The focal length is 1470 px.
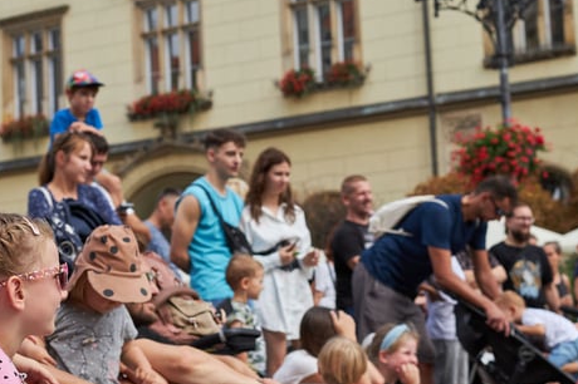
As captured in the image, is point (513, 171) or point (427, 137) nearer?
point (513, 171)

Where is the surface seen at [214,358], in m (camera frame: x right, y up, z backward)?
(-0.30, -0.66, -5.83)

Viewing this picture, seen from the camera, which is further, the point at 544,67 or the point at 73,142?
the point at 544,67

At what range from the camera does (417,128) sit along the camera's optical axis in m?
23.4

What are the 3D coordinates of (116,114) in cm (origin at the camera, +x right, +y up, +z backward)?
(-312, 139, -2665)

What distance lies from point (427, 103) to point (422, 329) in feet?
44.7

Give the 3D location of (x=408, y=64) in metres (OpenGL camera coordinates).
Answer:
(1.92, 2.04, -23.47)

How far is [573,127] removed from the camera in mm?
21979

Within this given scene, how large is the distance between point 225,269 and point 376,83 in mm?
15396

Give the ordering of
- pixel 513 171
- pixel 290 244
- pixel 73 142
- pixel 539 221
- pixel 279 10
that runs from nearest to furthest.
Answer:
pixel 73 142, pixel 290 244, pixel 513 171, pixel 539 221, pixel 279 10

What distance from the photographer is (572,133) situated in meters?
22.0

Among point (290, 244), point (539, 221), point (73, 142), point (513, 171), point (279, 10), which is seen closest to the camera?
point (73, 142)

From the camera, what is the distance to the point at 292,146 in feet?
80.7

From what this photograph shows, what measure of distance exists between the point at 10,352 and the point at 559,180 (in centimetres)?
1953

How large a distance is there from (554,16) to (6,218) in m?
19.5

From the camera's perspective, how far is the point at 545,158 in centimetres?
2220

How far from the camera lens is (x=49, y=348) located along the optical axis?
17.8 ft

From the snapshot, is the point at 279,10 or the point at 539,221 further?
the point at 279,10

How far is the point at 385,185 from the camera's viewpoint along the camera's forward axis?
2368 cm

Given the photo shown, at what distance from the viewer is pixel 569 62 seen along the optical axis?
22.1 meters

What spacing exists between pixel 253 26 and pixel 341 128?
2.57 m

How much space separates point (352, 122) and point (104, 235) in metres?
18.9

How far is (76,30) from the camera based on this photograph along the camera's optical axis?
1077 inches
